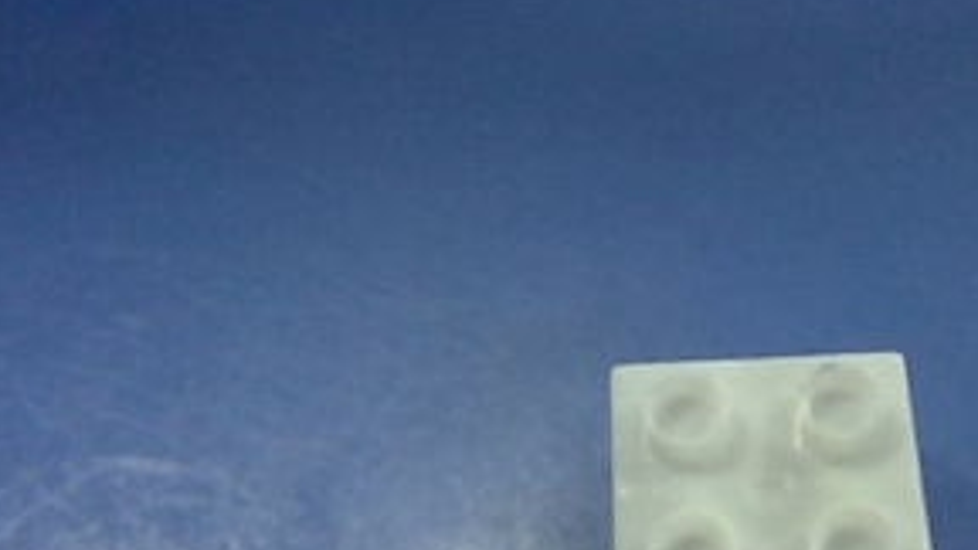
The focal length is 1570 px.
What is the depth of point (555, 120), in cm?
21.7
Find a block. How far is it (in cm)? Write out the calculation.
Pixel: (772, 500)
Opposite edges: (617, 523), (926, 516)
Size in the image = √((926 - 617)² + (523 - 516)²) = 309 px
Actual size ≈ 3.2 cm
Distance = focal length · actual size / size in the image = 1570 · 3.2 / 309 = 16.3 cm
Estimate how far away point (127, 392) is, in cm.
19.5
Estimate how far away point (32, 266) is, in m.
0.206
